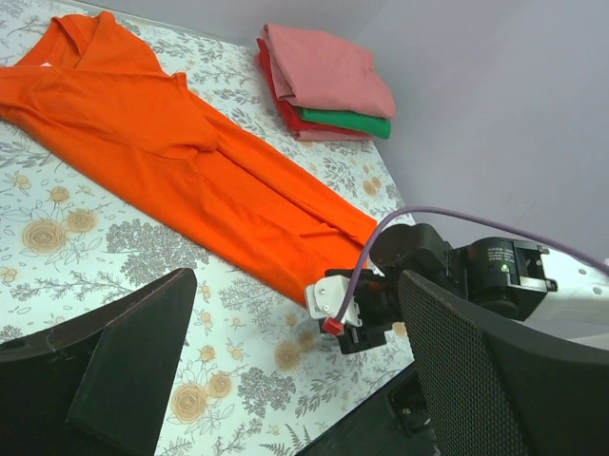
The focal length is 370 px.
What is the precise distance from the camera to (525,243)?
0.38 meters

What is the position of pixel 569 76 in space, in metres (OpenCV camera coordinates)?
(0.491, -0.280, 0.664)

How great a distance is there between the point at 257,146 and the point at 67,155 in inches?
11.46

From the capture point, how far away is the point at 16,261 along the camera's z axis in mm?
370

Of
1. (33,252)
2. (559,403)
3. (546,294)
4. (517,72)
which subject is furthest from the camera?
(517,72)

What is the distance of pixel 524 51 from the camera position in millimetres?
705

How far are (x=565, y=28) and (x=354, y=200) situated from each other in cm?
48.1

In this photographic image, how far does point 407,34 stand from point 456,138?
0.27 meters

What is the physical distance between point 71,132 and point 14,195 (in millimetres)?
106

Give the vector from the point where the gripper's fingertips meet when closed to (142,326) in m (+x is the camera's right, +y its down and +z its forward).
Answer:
(-0.041, 0.008, -0.048)

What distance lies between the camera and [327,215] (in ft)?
2.24

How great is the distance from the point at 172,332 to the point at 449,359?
0.285 feet

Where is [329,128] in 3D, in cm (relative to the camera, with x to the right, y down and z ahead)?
(6.7, -21.1, 76.3)

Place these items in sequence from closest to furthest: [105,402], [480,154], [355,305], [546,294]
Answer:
1. [105,402]
2. [546,294]
3. [355,305]
4. [480,154]

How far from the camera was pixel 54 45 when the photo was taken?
0.49 metres

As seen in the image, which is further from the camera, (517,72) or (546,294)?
(517,72)

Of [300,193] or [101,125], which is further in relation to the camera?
[300,193]

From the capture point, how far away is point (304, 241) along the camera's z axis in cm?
61.2

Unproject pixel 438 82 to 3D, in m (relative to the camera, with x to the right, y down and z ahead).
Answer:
(0.315, -0.333, 0.826)

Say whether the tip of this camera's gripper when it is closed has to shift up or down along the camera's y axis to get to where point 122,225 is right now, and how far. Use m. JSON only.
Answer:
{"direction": "up", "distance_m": 0.025}

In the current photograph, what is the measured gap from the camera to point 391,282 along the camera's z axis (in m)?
0.41

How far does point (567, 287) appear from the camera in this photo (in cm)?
35.4

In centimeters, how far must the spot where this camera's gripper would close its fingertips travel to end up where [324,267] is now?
47.4

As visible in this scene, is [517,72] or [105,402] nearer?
[105,402]

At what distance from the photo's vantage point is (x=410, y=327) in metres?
0.13

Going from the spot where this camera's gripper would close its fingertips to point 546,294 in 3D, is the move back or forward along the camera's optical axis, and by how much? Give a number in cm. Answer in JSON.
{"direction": "forward", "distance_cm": 20.4}

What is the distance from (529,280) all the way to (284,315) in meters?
0.31
